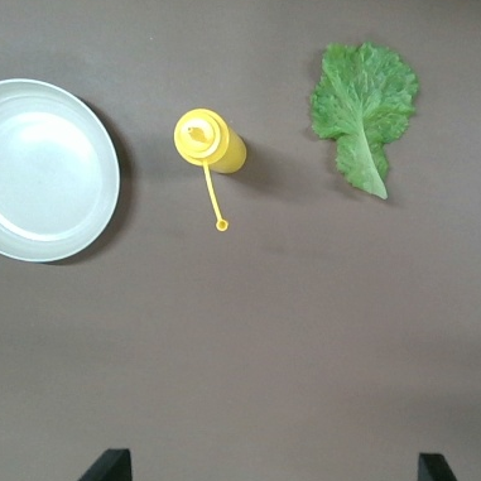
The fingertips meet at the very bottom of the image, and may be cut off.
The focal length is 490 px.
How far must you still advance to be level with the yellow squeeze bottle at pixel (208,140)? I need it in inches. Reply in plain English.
The fingertips would come level with the yellow squeeze bottle at pixel (208,140) after a forward move of 10.6 in.
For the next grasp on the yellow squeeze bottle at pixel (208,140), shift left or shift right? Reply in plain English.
To line up with the yellow squeeze bottle at pixel (208,140), the gripper must shift left.
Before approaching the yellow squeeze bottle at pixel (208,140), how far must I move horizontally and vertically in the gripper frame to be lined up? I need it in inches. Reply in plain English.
The sideways and vertical offset from the gripper's axis to the yellow squeeze bottle at pixel (208,140) is 2.9 in to the left and 6.0 in up.
